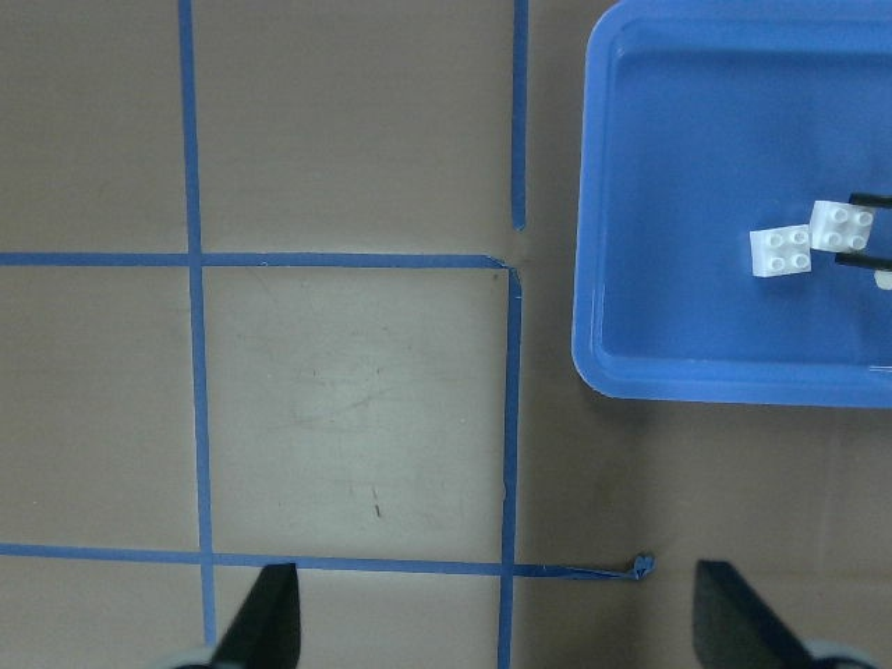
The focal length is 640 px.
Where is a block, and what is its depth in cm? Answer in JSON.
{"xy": [782, 251], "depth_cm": 44.3}
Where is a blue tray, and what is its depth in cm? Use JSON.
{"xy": [735, 112], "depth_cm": 45.1}
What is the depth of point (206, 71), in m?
0.471
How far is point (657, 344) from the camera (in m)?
0.476
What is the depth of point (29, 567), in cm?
53.2
